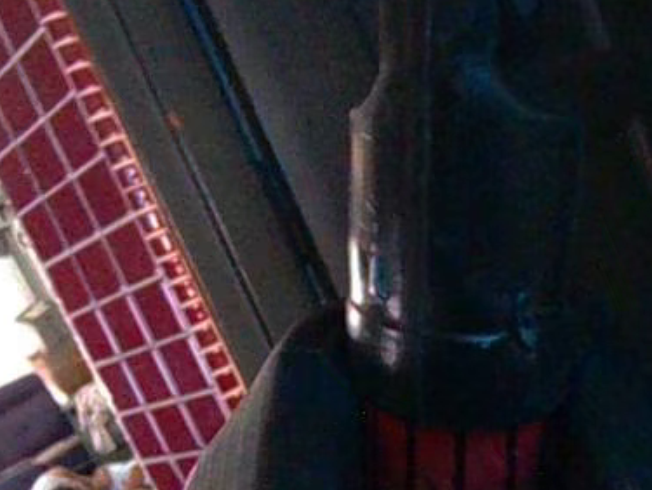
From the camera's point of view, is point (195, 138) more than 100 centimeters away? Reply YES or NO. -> NO
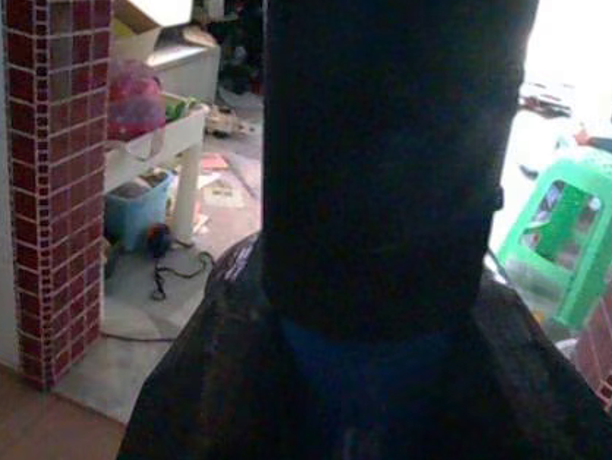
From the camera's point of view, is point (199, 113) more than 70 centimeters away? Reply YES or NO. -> YES
